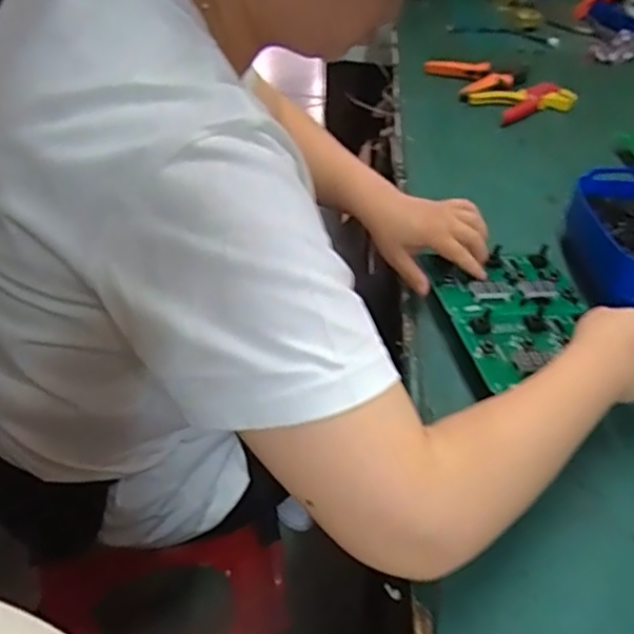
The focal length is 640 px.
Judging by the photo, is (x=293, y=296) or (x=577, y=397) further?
(x=577, y=397)

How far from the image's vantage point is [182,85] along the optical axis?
1.181 ft

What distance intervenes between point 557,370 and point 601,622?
0.181 m

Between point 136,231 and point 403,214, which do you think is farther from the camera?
point 403,214

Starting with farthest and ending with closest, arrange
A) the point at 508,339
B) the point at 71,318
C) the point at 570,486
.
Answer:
the point at 508,339 → the point at 570,486 → the point at 71,318

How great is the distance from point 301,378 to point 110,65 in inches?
8.07

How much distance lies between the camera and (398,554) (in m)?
0.378

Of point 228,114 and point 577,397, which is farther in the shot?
point 577,397

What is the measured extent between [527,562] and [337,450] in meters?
0.214

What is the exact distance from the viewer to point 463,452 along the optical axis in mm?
385

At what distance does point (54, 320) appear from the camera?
0.429 m

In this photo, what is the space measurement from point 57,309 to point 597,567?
436mm

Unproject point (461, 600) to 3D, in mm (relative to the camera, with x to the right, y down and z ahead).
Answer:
(104, 204, 457)

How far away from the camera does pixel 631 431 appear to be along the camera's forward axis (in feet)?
1.857

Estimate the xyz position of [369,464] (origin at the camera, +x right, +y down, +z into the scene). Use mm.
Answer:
(30, 85, 366)

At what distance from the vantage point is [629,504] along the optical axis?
1.720 feet

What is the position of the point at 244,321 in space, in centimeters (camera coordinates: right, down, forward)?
(-4.1, 0.3, 35.9)

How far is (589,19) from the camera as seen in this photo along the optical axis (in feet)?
4.407

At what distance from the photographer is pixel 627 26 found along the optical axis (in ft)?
4.140

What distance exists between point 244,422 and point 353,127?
5.998 ft

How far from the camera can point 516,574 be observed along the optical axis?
0.473 metres

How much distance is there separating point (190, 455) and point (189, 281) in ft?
0.933

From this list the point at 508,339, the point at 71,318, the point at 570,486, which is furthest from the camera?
the point at 508,339
